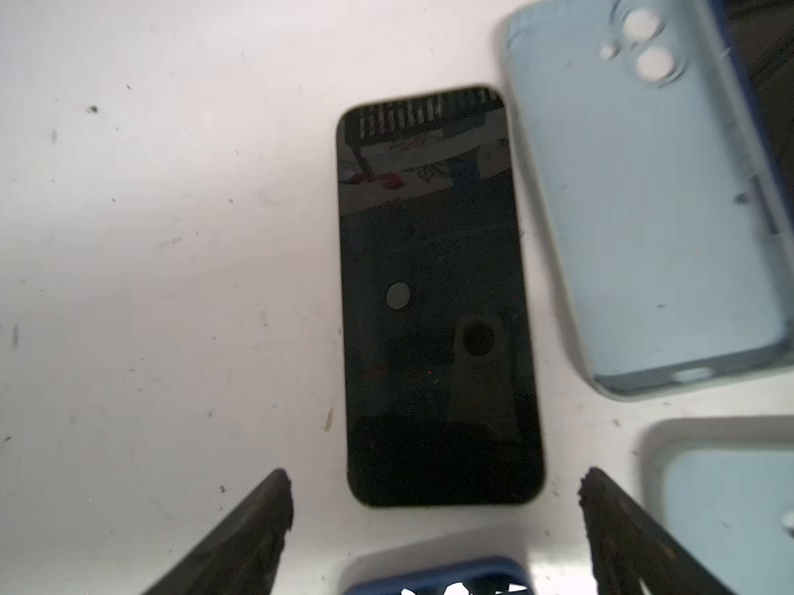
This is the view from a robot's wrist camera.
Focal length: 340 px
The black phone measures 7.0 centimetres across.
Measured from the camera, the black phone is 12.7 centimetres away.
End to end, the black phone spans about 14.7 centimetres.
